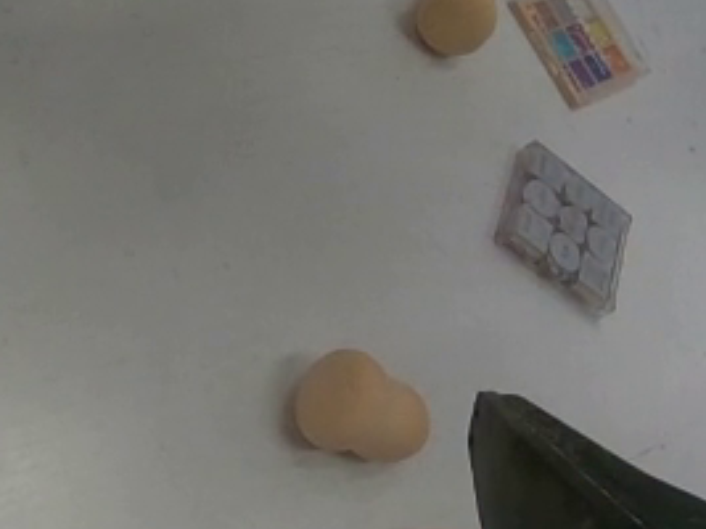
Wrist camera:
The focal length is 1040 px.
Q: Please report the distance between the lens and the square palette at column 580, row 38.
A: About 61.3 cm from the camera.
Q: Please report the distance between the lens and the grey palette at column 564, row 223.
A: About 53.0 cm from the camera.
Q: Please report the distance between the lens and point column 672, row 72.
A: About 66.4 cm from the camera.
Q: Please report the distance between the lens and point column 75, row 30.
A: About 41.2 cm from the camera.
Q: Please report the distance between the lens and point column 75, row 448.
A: About 34.6 cm from the camera.
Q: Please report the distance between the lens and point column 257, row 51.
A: About 46.6 cm from the camera.
